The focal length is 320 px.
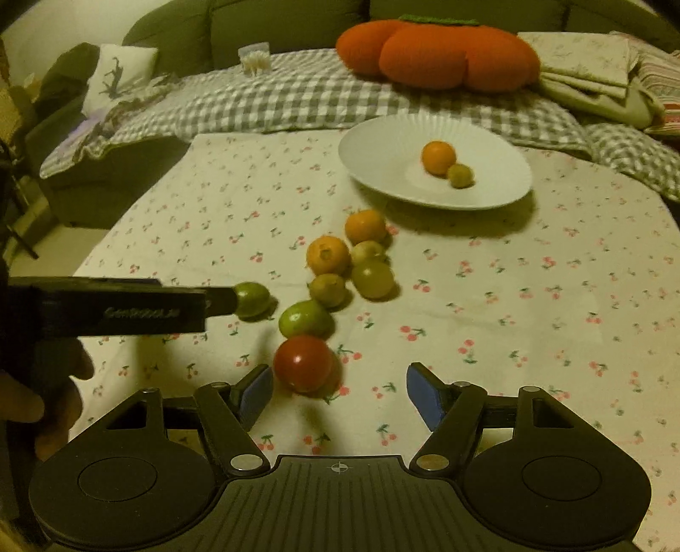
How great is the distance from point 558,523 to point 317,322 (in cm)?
19.0

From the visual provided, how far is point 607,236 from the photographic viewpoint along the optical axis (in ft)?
0.841

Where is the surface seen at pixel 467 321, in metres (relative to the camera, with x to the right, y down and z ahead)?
(0.092, 0.020, 0.219)

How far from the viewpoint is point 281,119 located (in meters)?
0.452

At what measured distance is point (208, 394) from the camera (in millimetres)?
86

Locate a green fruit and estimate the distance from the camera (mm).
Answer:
[305,319], 212 mm

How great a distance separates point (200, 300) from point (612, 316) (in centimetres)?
31.1

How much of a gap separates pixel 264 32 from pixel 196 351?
1.051 meters

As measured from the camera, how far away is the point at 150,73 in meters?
0.845

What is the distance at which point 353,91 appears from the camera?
0.425 metres

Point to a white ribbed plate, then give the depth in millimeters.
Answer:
(383, 149), 346 millimeters

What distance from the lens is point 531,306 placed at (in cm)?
21.8

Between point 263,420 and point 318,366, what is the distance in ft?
0.176

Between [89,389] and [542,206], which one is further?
[542,206]

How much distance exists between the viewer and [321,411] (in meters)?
0.192

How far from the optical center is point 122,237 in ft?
1.146

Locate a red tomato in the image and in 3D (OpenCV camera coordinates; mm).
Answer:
(303, 363), at (-23, 42, 185)

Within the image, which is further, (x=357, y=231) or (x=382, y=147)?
(x=382, y=147)

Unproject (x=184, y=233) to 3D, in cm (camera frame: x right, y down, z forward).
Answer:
(-18.0, -6.9, 32.9)

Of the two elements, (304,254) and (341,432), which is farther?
(304,254)
